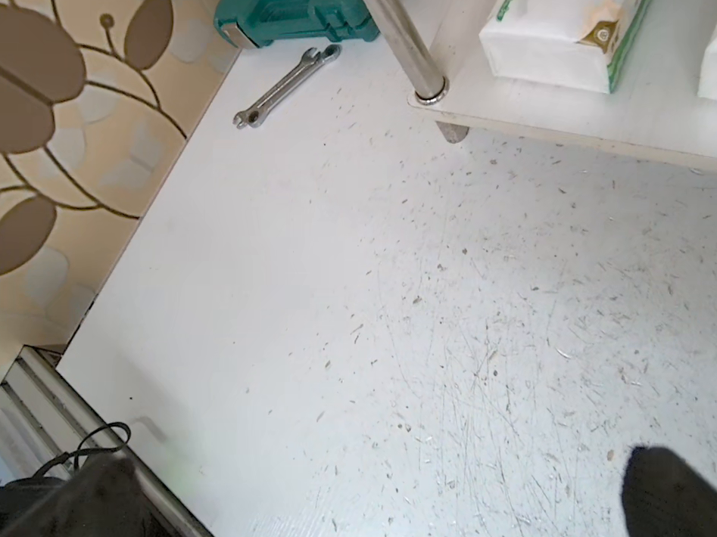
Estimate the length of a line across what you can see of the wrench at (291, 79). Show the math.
Physical size ~ 14.5 cm
Opposite edges: (239, 127), (332, 44)
Apparent size = sqrt((332 - 239)**2 + (127 - 44)**2) = 125 px
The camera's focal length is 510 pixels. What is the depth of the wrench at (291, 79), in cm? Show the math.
Depth = focal length * physical size / apparent size = 510 * 14.5 / 125 = 59.2 cm
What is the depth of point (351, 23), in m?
0.554
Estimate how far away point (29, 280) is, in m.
0.635
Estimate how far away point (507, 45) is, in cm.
35.1
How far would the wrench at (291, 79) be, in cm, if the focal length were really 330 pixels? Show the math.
Depth = focal length * physical size / apparent size = 330 * 14.5 / 125 = 38.3 cm
